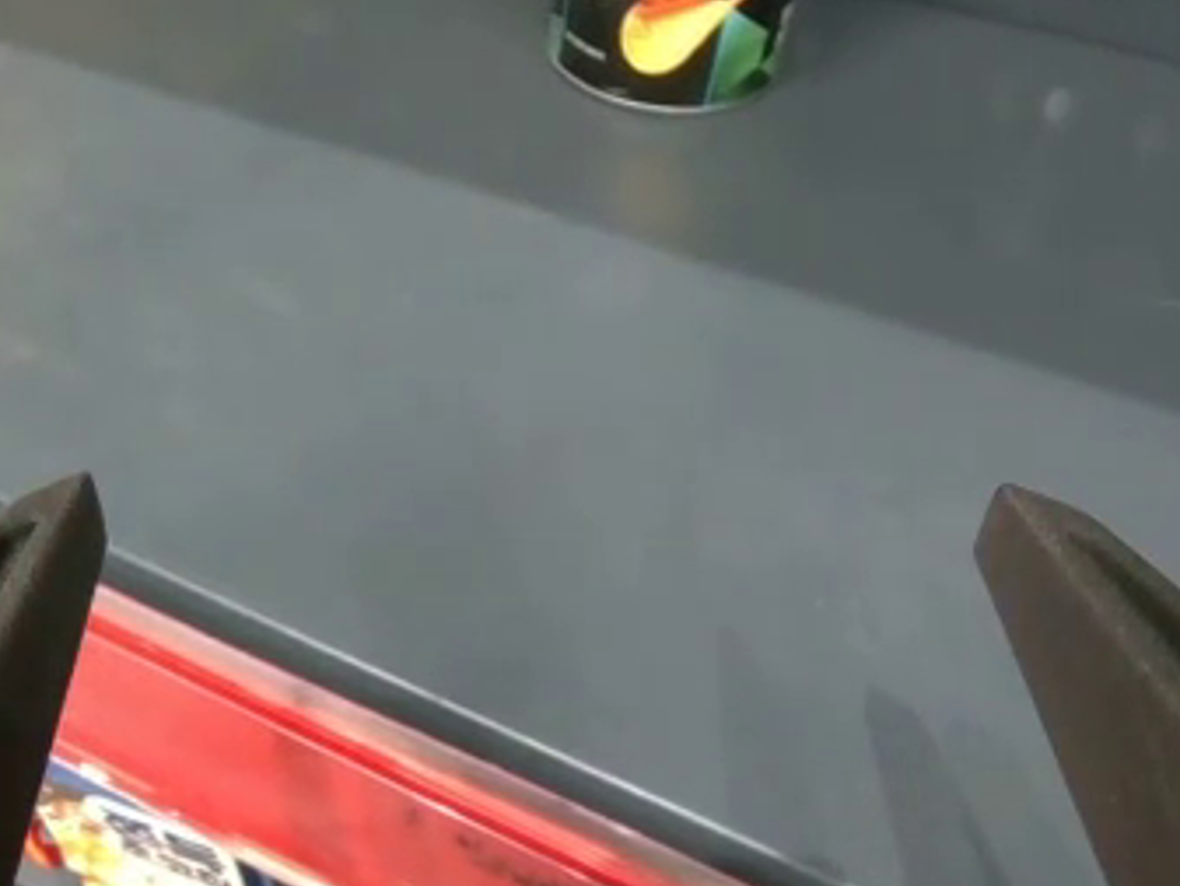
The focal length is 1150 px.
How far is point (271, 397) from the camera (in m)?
0.233
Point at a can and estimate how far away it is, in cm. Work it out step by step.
Pixel: (670, 8)
Edges: (554, 17), (786, 17)
Size in the image = 786 - 554 = 232 px
True size ≈ 6.1 cm
Depth = focal length · true size / size in the image = 1150 · 6.1 / 232 = 30.2 cm
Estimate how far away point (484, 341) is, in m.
0.244
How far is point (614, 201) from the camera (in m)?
0.275
